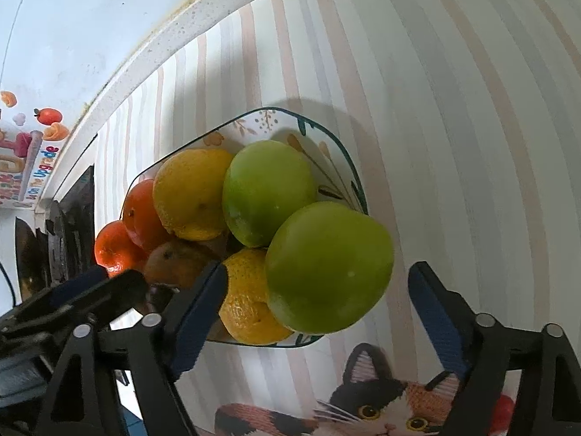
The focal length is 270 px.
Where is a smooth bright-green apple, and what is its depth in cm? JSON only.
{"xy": [329, 261], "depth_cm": 9.3}
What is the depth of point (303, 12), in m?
0.201
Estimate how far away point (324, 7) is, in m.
0.193
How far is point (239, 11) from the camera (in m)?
0.233
